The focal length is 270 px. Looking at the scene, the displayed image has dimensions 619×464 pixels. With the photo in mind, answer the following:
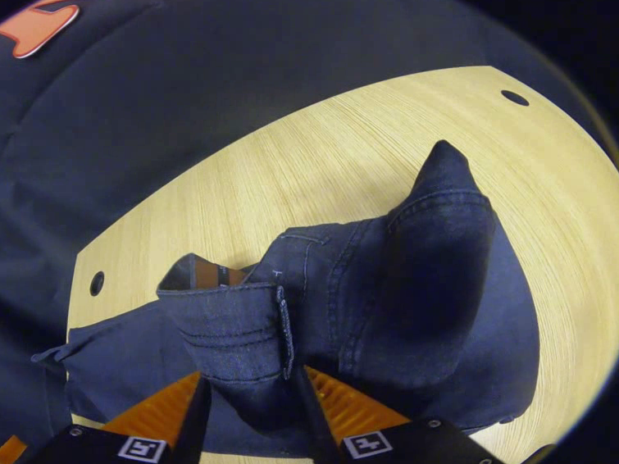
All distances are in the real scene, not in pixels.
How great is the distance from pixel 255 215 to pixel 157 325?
189mm

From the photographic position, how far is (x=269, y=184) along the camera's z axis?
0.329m

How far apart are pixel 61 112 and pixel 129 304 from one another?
364 mm

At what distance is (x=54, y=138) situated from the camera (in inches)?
9.47

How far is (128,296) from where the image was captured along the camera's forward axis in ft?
1.040

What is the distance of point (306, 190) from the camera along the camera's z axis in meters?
0.304

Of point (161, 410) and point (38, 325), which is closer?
point (161, 410)

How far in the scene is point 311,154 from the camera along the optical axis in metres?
0.334

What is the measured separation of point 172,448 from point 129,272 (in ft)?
1.265

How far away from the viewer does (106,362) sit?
22.2 cm

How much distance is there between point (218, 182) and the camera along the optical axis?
371 millimetres

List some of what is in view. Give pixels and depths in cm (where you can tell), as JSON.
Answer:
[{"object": "waistband", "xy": [230, 331]}, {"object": "tabletop", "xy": [292, 175], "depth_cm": 32.3}, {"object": "peak", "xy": [443, 175]}]

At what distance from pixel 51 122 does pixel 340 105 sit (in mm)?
454

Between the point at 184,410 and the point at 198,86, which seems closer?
the point at 184,410

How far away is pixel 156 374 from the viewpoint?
8.07 inches

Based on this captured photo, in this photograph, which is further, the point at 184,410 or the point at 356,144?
the point at 356,144

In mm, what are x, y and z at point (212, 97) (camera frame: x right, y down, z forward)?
(-122, -226, 316)

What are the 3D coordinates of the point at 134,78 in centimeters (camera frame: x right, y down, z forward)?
(-20.6, -24.8, 23.4)
